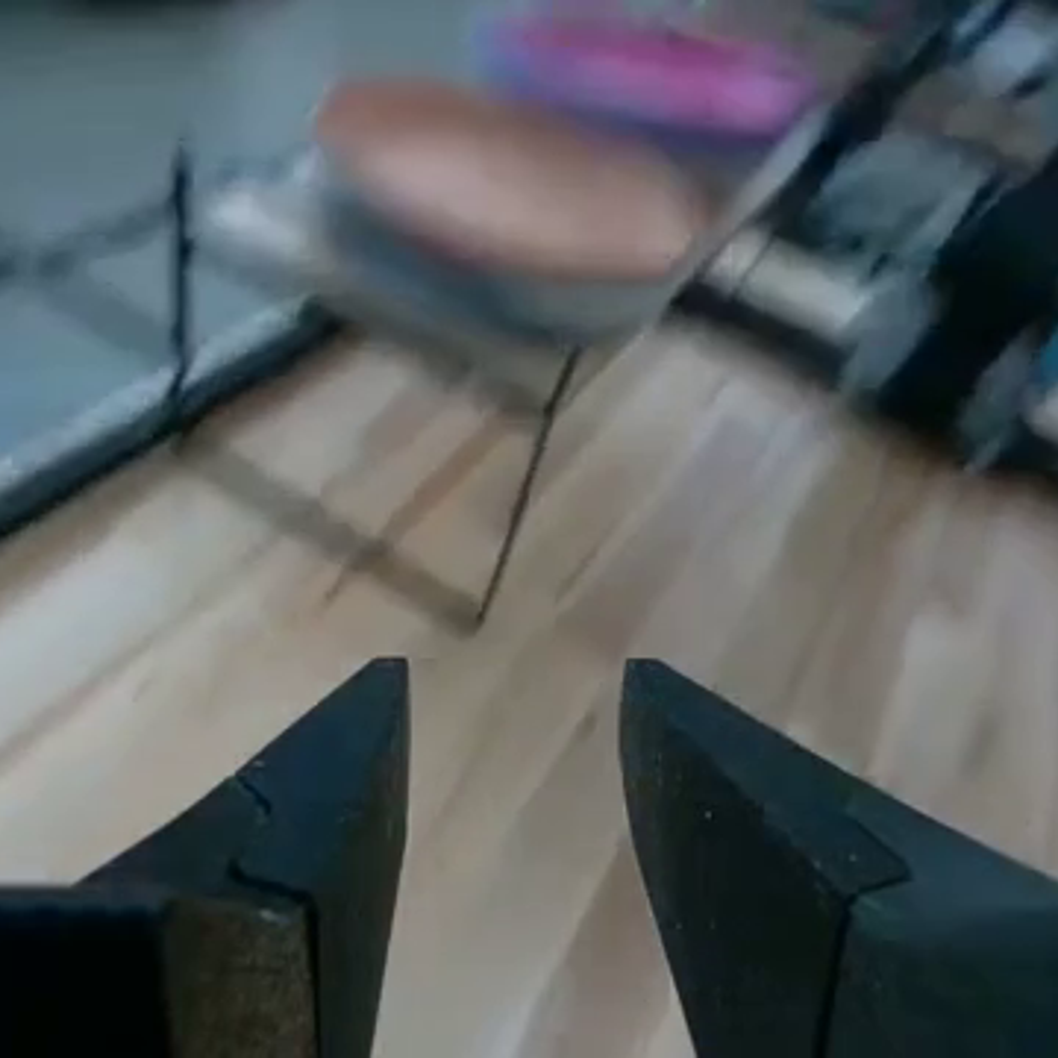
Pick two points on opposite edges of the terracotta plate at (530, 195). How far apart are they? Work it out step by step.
True size ≈ 17.2 cm
Edge pixels: (319, 132), (694, 243)
Size in pixels = sqrt((694 - 319)^2 + (243 - 132)^2) = 391 px
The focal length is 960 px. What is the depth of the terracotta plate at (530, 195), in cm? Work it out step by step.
Depth = focal length * true size / size in pixels = 960 * 17.2 / 391 = 42.2 cm
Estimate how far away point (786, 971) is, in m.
0.068
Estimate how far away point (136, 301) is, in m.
2.142
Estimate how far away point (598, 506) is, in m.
0.577
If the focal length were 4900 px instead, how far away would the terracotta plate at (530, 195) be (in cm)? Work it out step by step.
Depth = focal length * true size / size in pixels = 4900 * 17.2 / 391 = 215.5 cm
